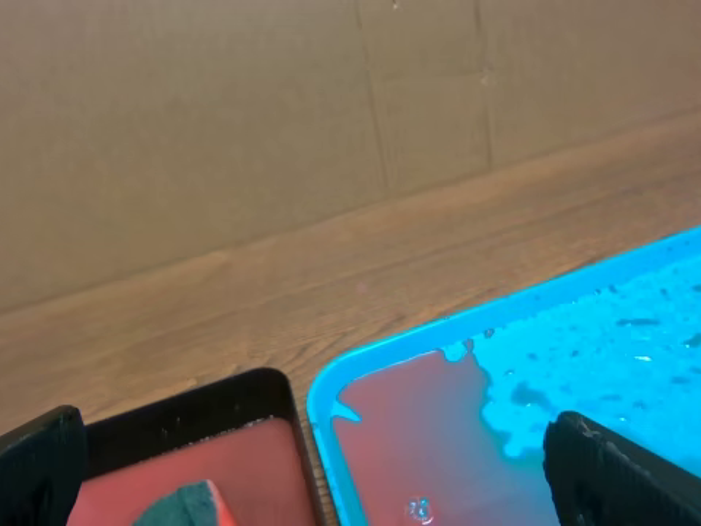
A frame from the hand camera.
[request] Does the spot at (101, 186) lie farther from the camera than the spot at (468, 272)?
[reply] Yes
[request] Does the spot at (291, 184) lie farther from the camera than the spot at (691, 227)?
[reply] Yes
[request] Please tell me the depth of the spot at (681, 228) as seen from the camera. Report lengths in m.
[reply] About 0.445 m
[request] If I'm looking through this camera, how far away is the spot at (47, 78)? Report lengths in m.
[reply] About 0.496 m
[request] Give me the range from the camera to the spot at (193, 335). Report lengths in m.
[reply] About 0.453 m
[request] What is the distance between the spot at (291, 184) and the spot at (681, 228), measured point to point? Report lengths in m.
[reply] About 0.413 m
